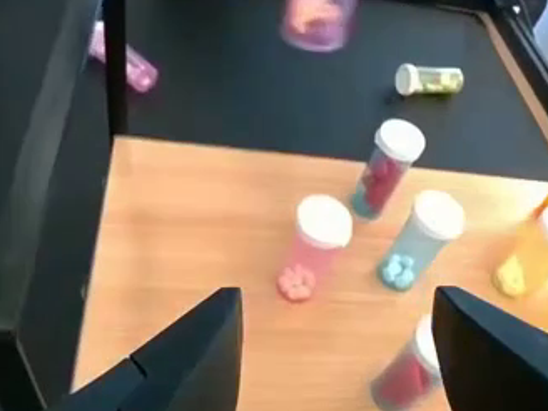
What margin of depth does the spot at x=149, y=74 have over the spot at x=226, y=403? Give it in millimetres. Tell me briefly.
The spot at x=149, y=74 is farther from the camera than the spot at x=226, y=403 by 349 mm.

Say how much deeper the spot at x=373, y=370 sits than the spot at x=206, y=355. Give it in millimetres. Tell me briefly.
The spot at x=373, y=370 sits deeper in the scene than the spot at x=206, y=355, by 198 mm.

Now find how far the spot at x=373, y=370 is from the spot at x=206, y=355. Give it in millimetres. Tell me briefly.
The 3D distance between the spot at x=206, y=355 and the spot at x=373, y=370 comes to 216 mm.

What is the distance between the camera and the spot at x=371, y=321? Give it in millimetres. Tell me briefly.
The distance between the lens and the spot at x=371, y=321 is 291 mm.

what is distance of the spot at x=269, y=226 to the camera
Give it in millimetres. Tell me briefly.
The spot at x=269, y=226 lies at roughly 319 mm from the camera.

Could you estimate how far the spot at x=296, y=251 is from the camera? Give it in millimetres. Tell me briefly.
From the lens, the spot at x=296, y=251 is about 257 mm away.

